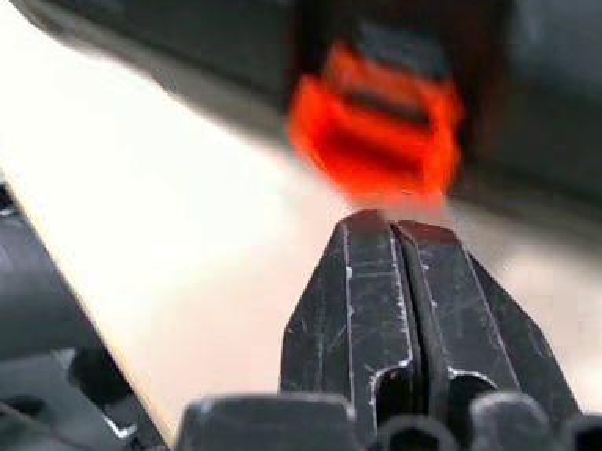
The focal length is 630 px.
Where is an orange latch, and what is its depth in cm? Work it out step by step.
Location: (374, 124)
Edges: (293, 103), (459, 158)
Size in pixels = sqrt((459 - 293)^2 + (158 - 103)^2) = 175 px
Actual size: about 3.2 cm
Depth = focal length * actual size / size in pixels = 630 * 3.2 / 175 = 11.5 cm
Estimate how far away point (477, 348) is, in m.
0.065
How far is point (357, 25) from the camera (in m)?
0.110
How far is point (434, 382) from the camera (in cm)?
6.4
